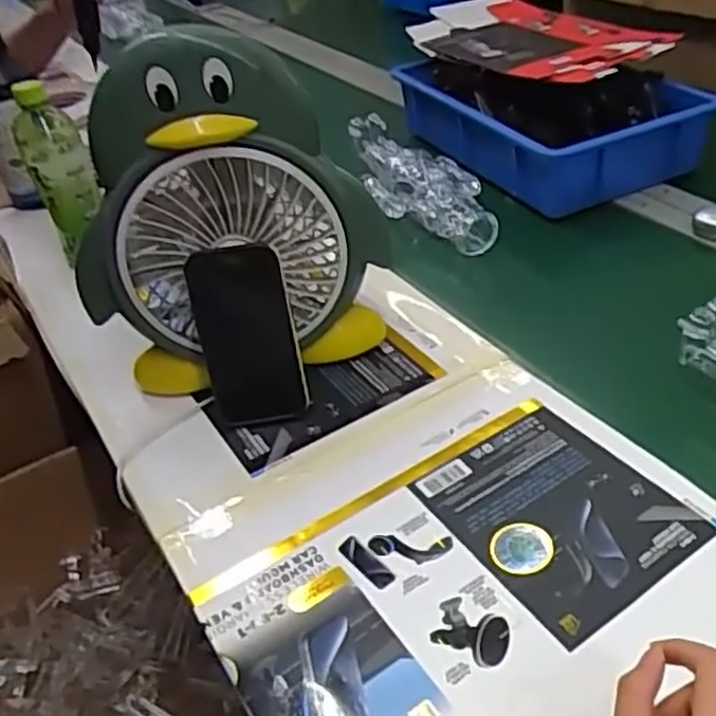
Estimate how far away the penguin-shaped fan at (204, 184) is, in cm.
64.5
